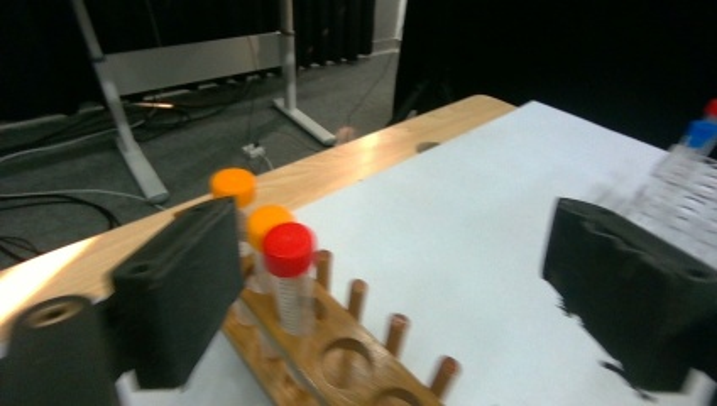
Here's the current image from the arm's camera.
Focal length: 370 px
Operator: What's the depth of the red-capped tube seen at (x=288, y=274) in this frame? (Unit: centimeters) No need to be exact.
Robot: 14 centimetres
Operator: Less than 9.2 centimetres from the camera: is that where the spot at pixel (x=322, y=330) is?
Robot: no
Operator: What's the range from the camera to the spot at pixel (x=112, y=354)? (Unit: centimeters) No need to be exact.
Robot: 6 centimetres
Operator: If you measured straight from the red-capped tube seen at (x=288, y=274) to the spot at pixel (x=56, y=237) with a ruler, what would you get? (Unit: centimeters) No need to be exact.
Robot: 134 centimetres
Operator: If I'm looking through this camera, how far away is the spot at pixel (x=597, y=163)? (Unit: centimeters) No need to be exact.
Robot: 47 centimetres
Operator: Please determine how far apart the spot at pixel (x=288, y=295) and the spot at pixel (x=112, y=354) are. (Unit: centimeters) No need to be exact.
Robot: 9 centimetres
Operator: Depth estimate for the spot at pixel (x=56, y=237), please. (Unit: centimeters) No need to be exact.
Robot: 112 centimetres
